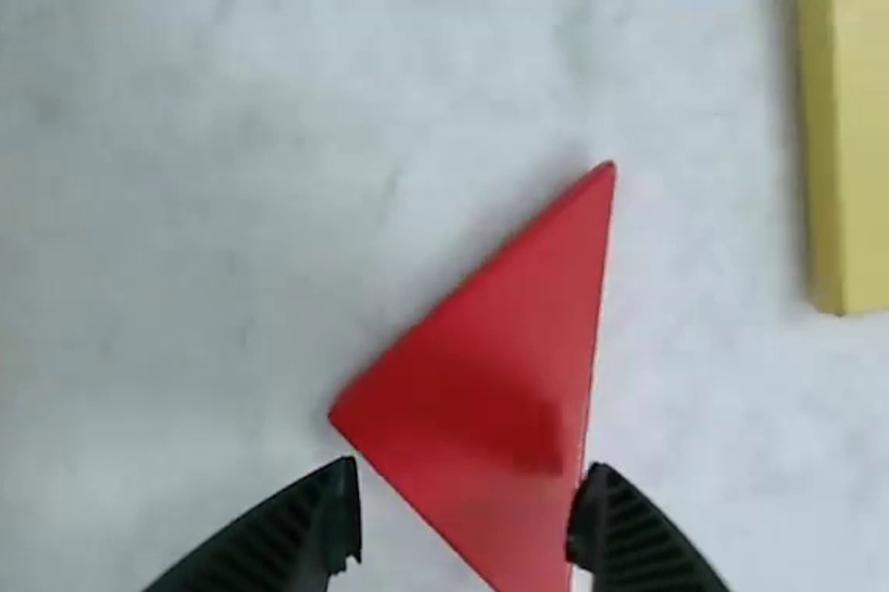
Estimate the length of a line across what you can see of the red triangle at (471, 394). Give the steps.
Real size ≈ 4.8 cm
Edges: (350, 382), (589, 407)
Size in the image = sqrt((589 - 350)^2 + (407 - 382)^2) = 240 px
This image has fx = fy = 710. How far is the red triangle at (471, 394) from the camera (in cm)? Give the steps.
Depth = focal length * real size / size in the image = 710 * 4.8 / 240 = 14.2 cm
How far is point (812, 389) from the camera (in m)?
0.141
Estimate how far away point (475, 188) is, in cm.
13.5
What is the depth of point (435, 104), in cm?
13.2
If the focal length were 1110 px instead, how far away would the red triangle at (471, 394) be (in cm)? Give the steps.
Depth = focal length * real size / size in the image = 1110 * 4.8 / 240 = 22.2 cm
